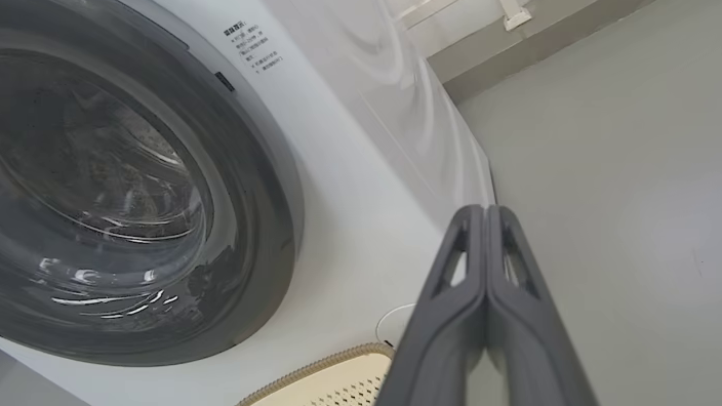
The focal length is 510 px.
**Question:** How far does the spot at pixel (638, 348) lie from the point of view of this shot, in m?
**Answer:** 0.509 m.

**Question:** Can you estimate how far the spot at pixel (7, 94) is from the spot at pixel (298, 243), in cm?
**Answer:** 34.6 cm.

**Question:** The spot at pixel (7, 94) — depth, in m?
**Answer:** 0.587 m.

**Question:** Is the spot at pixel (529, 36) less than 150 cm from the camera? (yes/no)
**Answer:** Yes.

